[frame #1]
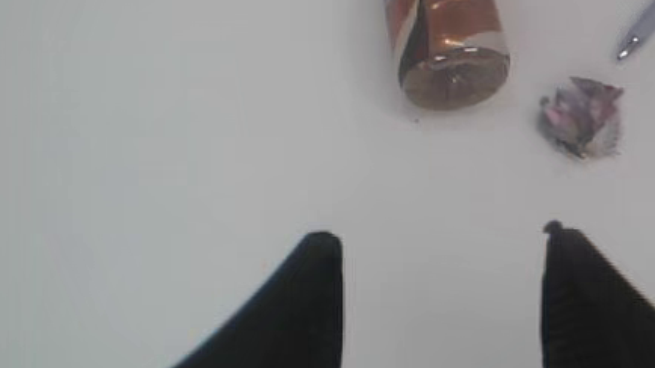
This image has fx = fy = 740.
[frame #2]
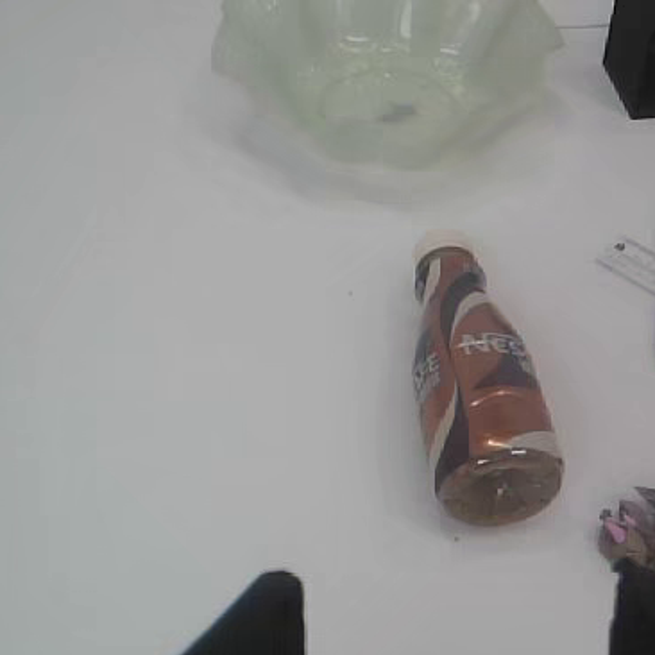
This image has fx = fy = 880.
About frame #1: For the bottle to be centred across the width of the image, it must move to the left.
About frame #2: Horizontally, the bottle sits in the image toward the right.
